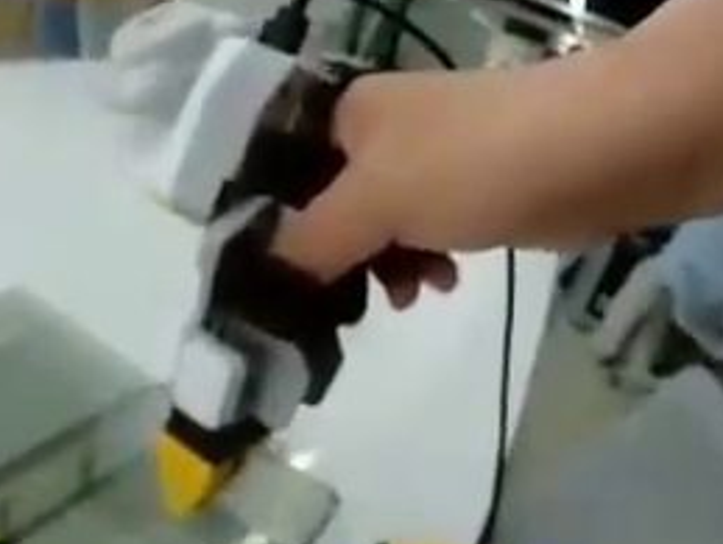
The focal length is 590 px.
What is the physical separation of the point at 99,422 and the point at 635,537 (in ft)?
0.907

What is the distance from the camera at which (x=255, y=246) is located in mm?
202

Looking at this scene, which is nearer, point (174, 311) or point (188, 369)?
point (188, 369)

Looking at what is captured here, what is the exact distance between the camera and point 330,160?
211 mm

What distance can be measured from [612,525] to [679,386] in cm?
8.7

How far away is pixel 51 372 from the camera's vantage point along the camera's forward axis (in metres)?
0.291

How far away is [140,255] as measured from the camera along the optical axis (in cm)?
50.2

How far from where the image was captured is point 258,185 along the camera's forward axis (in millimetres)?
205

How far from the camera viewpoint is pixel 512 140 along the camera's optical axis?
15.9 centimetres

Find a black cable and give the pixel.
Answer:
(506,386)

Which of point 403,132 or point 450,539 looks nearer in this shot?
point 403,132

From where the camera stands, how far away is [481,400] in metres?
0.493

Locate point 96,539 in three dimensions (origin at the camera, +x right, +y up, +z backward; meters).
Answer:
(-0.118, -0.128, -0.239)

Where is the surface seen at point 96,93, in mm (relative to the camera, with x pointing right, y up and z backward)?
(-493, 354, -1027)

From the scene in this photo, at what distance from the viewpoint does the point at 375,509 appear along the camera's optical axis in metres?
0.335

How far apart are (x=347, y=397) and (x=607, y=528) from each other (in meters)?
0.214

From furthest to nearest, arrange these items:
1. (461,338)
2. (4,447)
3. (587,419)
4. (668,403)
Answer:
(587,419)
(461,338)
(668,403)
(4,447)

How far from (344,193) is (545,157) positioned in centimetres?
6.7
